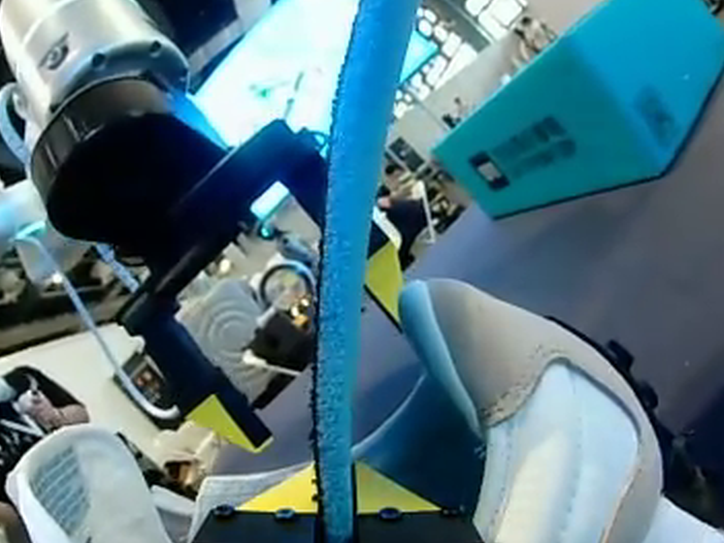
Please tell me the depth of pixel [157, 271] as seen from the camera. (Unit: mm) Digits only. 193
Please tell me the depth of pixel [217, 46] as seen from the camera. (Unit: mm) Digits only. 5509
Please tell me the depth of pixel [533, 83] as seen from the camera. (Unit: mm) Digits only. 351
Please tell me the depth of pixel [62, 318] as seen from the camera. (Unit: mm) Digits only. 4599
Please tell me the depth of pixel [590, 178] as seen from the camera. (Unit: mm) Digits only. 383
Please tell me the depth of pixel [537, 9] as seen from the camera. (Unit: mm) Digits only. 4955
